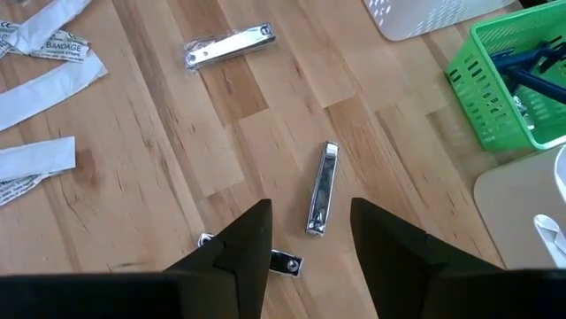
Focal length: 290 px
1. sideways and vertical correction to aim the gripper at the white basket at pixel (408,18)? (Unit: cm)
About 9.4 centimetres right and 8.4 centimetres up.
